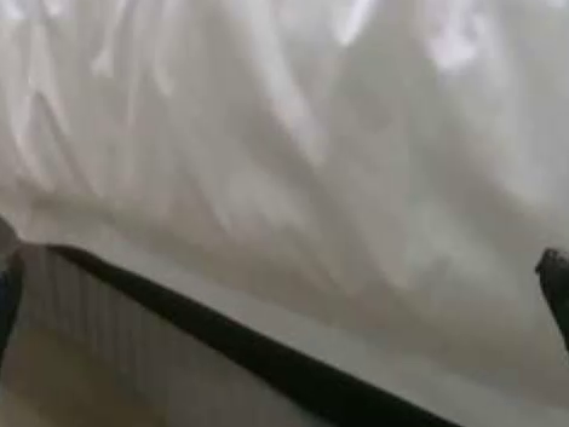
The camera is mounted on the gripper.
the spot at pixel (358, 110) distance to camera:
0.349 m
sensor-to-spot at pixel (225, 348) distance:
0.586 m
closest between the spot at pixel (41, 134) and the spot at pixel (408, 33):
the spot at pixel (408, 33)
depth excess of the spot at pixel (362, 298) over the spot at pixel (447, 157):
0.051 m
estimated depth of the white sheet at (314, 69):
0.361 m
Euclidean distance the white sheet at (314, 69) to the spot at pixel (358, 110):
0.034 m
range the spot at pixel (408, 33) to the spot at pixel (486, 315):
0.123 m
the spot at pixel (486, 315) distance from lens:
0.333 m
